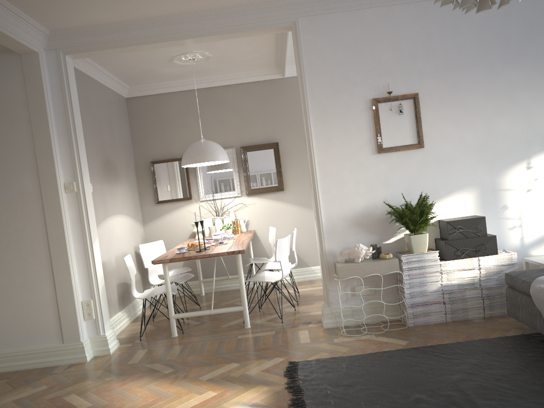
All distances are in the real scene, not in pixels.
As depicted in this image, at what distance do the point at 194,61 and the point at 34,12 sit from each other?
6.51ft

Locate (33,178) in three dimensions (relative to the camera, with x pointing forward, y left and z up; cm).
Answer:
(395, 200, 28)

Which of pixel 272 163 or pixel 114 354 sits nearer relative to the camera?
pixel 114 354

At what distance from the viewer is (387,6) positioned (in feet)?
13.1

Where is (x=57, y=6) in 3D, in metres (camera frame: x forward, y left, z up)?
(3.47, 1.58, 1.51)

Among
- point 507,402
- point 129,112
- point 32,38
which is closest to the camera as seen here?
point 507,402

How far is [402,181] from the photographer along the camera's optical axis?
4.05 m

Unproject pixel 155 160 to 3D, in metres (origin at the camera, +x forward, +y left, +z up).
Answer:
(6.18, 1.53, 0.67)

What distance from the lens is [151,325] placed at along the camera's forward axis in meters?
4.90

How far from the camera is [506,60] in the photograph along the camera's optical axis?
400 cm

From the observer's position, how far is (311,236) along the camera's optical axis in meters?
6.22

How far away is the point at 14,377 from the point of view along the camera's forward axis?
3823mm

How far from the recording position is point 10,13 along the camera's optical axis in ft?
11.1

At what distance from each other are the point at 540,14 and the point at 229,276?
4.32m

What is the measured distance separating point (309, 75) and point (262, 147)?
86.8 inches

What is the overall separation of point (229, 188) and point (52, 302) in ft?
9.08

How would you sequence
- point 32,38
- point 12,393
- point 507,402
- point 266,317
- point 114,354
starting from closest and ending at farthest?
point 507,402
point 12,393
point 32,38
point 114,354
point 266,317

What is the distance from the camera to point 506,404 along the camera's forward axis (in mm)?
2438

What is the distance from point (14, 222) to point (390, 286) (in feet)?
10.6

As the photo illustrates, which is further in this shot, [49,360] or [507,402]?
[49,360]

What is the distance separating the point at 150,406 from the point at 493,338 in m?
2.40

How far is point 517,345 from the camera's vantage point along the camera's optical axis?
319 centimetres
